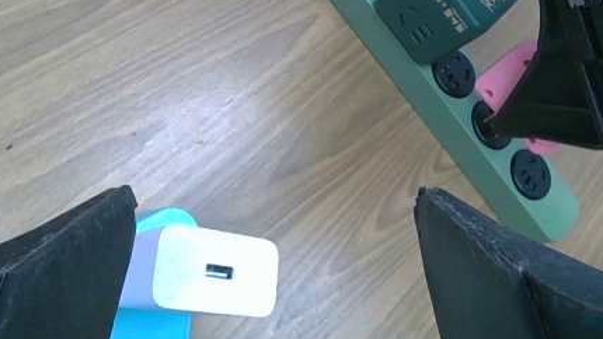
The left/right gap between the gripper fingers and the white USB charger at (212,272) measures 2.7 centimeters to the left.
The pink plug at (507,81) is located 23.7 centimeters from the end effector's fingertips.
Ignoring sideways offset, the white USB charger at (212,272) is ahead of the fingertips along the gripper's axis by 1.1 centimeters.
